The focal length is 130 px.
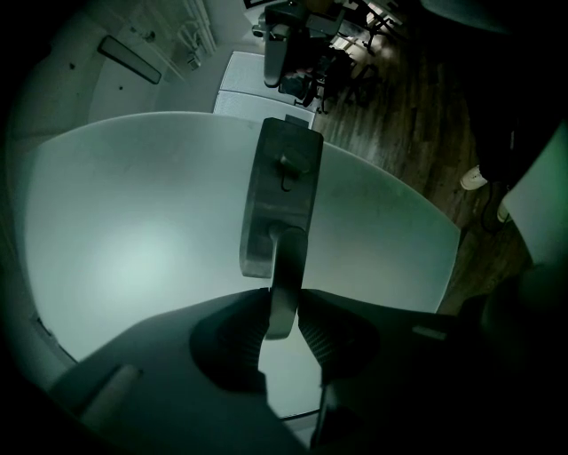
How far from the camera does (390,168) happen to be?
36.17 inches

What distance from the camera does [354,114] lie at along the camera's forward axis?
1.358 m

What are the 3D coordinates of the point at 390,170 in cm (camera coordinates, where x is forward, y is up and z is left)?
(92.9, 47.6, -91.9)

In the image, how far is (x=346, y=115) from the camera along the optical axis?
1524 millimetres

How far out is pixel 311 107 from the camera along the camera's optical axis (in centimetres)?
232.6

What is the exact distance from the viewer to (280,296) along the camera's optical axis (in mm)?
86

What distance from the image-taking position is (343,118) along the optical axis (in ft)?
5.288

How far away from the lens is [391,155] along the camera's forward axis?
90.7cm

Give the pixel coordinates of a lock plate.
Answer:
(282, 192)

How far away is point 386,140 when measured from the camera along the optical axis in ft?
3.104

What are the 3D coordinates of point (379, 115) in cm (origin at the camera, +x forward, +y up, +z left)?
(98.5, 114.3, -100.3)
